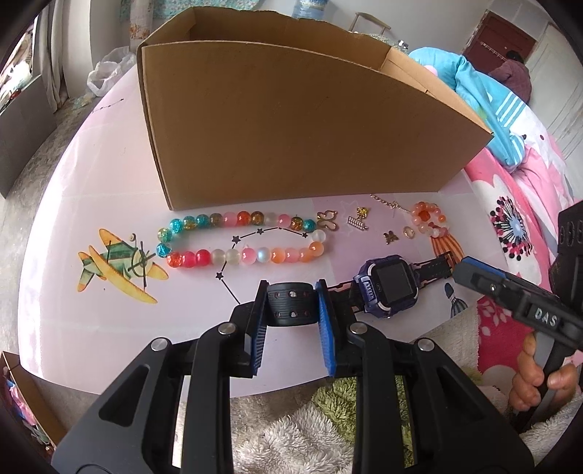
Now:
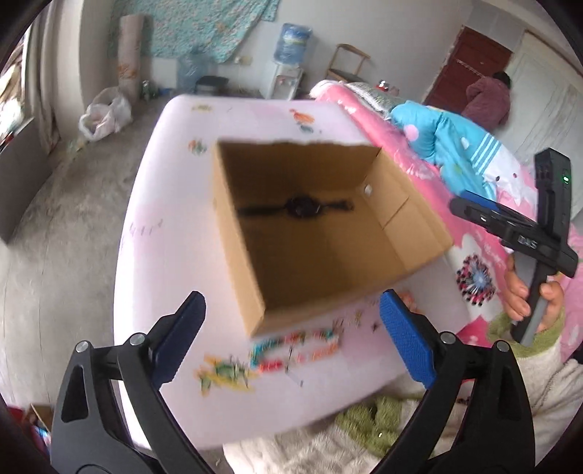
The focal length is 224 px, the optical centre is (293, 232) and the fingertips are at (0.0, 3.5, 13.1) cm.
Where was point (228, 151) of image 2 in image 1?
[199, 15]
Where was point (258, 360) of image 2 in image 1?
[171, 246]
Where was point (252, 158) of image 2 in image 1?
[230, 24]
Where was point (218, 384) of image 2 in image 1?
[104, 276]
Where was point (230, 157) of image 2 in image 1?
[201, 22]
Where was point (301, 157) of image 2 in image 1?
[291, 32]
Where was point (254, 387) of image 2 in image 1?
[155, 293]
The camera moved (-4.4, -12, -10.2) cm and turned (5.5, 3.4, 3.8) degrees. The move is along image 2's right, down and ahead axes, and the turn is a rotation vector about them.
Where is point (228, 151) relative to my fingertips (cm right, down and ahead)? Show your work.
In image 1: (199, 15)
Lens distortion: too large to triangulate
Depth by eye ≈ 26.1 cm
Right of the camera ≈ -8.1 cm
Down from the camera ≈ -10.2 cm
From the fingertips = (right, down, depth) - fingertips = (-8.1, -10.2, 26.1) - (0.0, 3.5, 13.1) = (-8.1, -13.7, 13.0) cm
If I closed now, would that point be between the fingertips? no
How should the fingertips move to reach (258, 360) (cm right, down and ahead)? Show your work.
In image 1: (171, 246)
Lens distortion: noticeable, but triangulation still works here
Without the rotation = (171, 246) rotated by (-5.5, -3.4, -3.8) degrees = (153, 278)
Disparity in x = 153 - 258 = -105 px
Pixels from centre = 153 - 293 = -140 px
Depth = (focal length * move right - pixels from centre * move ahead) / disparity = (224 * (-4.4) - (-140) * (-10.2)) / (-105) = (-985.6 - 1428) / (-105) = -2413.6 / (-105) = 23.0 cm
Right of the camera ≈ -4.1 cm
Down from the camera ≈ 14.9 cm
From the fingertips = (right, down, depth) - fingertips = (-4.1, 14.9, 23.0) - (0.0, 3.5, 13.1) = (-4.1, 11.4, 9.9) cm
If I closed now, would that point be between the fingertips? no
